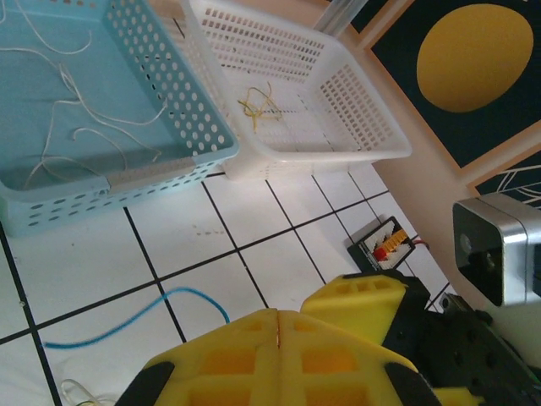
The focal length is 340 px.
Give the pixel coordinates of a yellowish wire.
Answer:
(258, 106)

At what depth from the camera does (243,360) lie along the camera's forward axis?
2.80 inches

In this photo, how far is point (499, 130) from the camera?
0.57 m

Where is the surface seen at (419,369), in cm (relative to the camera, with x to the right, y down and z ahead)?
(8.8, 9.6, 19.4)

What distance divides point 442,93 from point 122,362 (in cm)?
66.0

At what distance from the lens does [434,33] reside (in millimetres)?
612

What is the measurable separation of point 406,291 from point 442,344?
0.03 m

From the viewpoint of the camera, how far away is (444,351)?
0.590ft

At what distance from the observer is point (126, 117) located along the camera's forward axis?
38.3cm

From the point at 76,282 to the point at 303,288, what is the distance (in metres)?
0.25

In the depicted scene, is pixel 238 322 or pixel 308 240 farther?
pixel 308 240

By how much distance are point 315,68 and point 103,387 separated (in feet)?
1.92

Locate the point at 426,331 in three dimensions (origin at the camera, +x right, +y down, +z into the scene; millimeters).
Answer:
(93, 75, 196)

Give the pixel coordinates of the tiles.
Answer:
(193, 269)

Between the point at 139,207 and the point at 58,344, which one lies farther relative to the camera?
the point at 139,207

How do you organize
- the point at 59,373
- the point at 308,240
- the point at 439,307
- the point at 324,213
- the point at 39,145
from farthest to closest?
the point at 439,307 > the point at 324,213 > the point at 308,240 > the point at 39,145 > the point at 59,373

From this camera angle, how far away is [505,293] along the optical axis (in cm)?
13.5

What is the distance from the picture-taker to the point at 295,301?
15.43 inches

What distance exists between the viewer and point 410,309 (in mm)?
193
